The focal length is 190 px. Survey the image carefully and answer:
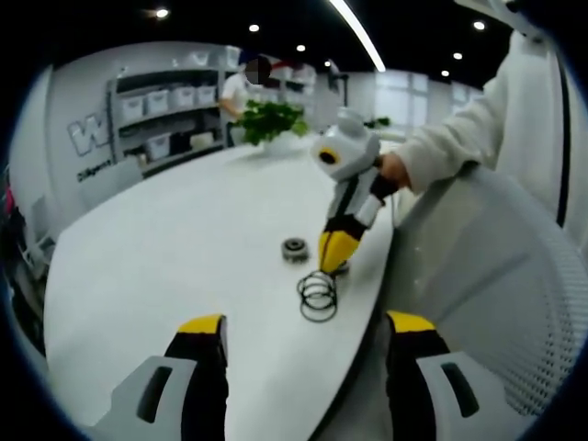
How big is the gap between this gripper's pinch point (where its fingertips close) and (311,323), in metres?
0.102

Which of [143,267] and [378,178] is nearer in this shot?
[378,178]

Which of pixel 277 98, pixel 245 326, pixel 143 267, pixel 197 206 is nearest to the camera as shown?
pixel 245 326

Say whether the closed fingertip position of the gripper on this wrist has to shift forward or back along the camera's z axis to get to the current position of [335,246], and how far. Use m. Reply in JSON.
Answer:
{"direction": "forward", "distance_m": 0.091}

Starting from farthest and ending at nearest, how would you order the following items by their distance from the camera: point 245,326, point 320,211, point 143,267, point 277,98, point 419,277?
point 277,98 > point 320,211 > point 143,267 > point 419,277 > point 245,326

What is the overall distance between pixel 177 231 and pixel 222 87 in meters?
2.467

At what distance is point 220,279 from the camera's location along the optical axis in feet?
0.849

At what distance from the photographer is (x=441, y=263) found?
7.69 inches

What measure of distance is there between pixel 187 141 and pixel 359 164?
239.2 cm

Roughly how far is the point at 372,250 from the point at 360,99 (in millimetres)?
5410

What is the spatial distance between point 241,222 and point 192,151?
2.178m

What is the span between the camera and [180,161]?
2.269 meters

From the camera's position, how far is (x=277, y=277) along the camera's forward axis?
26.6cm

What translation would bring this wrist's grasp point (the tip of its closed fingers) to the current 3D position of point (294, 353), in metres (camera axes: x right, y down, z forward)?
(-0.011, 0.073, 0.055)

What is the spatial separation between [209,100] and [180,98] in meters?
0.416

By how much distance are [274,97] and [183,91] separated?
1.936m

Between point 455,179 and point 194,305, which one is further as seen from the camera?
point 455,179

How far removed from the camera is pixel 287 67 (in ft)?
9.295

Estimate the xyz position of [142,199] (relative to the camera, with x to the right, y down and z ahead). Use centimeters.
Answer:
(-60.3, -9.8, 55.8)

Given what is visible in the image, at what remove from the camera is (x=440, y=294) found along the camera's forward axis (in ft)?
0.551

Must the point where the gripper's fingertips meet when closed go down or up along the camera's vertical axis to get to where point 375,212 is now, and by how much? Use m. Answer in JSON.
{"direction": "up", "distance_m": 0.073}

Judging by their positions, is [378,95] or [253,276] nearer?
[253,276]

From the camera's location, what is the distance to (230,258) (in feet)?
0.977

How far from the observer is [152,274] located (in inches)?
10.08

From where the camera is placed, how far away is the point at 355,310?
214 millimetres

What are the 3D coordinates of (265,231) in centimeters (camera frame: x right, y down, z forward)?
(-6.7, 1.1, 36.6)

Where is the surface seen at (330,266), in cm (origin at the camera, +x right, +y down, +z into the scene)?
(3.2, 4.5, 20.9)
